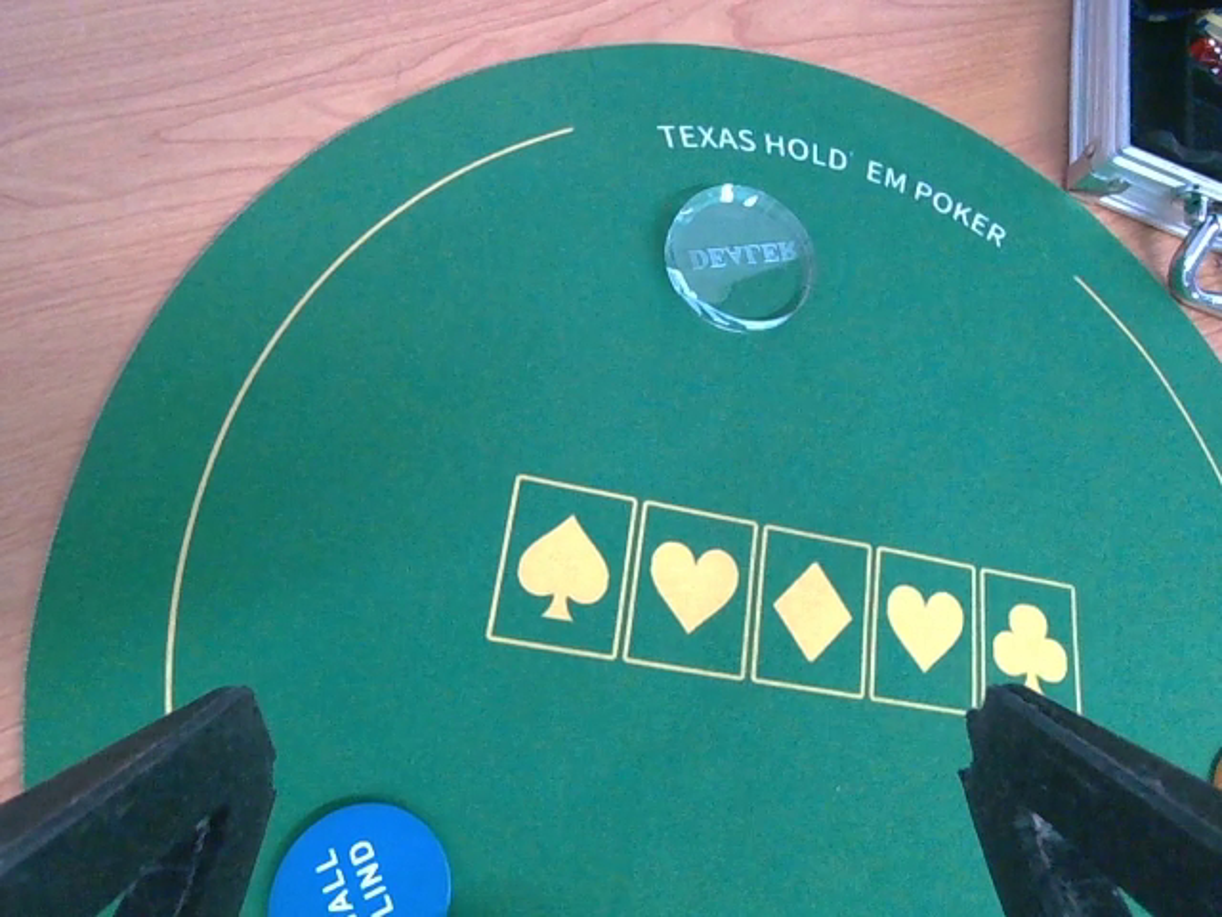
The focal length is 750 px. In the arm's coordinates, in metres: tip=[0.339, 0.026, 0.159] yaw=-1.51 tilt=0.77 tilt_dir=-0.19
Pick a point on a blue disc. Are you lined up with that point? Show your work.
Blue disc: pixel (367, 860)
Where the gripper would land if lowered straight down: (505, 711)
Offset right in the picture ≈ -0.039 m
Offset up in the picture ≈ -0.041 m
Picture right, in the arm's axes = (cos(yaw), sin(yaw)) = (cos(-1.51), sin(-1.51)) = (0.061, -0.998)
Picture up, in the arm's axes = (-sin(yaw), cos(yaw)) = (0.998, 0.061)
Move = offset right × picture right + offset up × picture up = -0.039 × (0.061, -0.998) + (-0.041) × (0.998, 0.061) = (-0.043, 0.036) m
Target = tip + move = (0.339, 0.026) + (-0.043, 0.036) = (0.296, 0.062) m
Length of the move = √((-0.043)² + 0.036²) = 0.056 m
Lined up (within 0.02 m)? 0.056 ≥ 0.02, so no
